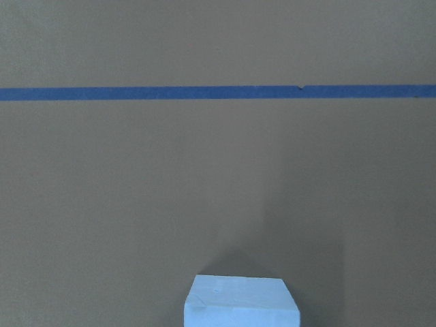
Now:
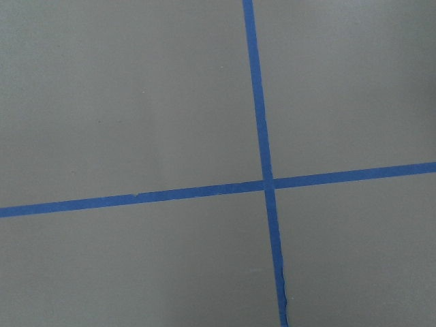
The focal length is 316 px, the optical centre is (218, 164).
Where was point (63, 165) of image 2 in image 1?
[205, 40]
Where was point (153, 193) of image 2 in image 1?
[325, 87]
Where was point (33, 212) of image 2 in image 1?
[158, 97]
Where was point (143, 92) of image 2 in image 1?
out of view
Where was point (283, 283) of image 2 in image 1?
out of view
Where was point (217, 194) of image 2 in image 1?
[412, 96]
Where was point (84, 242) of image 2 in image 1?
[225, 142]
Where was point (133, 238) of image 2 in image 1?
[293, 144]
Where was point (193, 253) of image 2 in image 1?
[375, 170]
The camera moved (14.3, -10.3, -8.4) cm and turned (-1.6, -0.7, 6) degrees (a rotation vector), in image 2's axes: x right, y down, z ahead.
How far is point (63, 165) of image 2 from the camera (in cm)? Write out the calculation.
Same point in image 1: (205, 40)
Lens distortion: small
Without the rotation = (205, 40) rotated by (1.6, 0.7, -6) degrees = (195, 32)
Parallax in y = 32 - 165 = -133 px
Pixels from centre = 32 - 164 = -132 px
Depth = (focal length · move down - pixels from centre · move ahead) / parallax = (316 · (-10.3) - (-132) · (-8.4)) / (-133) = (-3254.8 - 1108.8) / (-133) = -4363.6 / (-133) = 32.8 cm
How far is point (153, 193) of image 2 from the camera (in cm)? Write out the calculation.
Same point in image 1: (325, 87)
Lens distortion: small
Without the rotation = (325, 87) rotated by (1.6, 0.7, -6) degrees = (321, 66)
Parallax in x = 321 - 153 = 168 px
Pixels from centre = 321 - 218 = 103 px
Depth = (focal length · move right - pixels from centre · move ahead) / parallax = (316 · 14.3 - 103 · (-8.4)) / 168 = (4518.8 - (-865.2)) / 168 = 5384 / 168 = 32.0 cm
